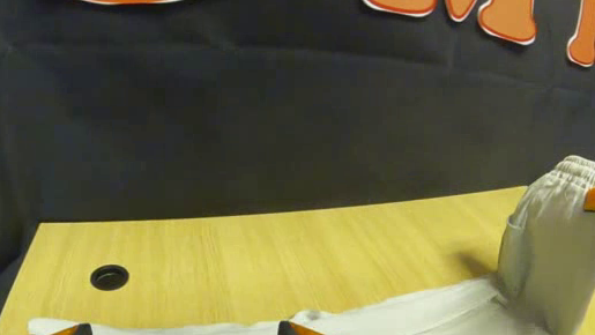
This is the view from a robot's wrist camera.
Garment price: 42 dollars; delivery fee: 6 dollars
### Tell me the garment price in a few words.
42 dollars

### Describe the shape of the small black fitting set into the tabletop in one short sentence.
It is round.

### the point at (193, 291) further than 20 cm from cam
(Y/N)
Y

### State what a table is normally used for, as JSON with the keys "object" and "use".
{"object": "table", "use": "providing a flat surface to put things on or work at"}

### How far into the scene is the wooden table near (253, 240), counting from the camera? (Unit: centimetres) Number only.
57.8

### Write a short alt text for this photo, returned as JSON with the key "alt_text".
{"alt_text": "Pale clothing with a gathered waistband on a light wooden table in front of a dark cloth backdrop with orange cutouts"}

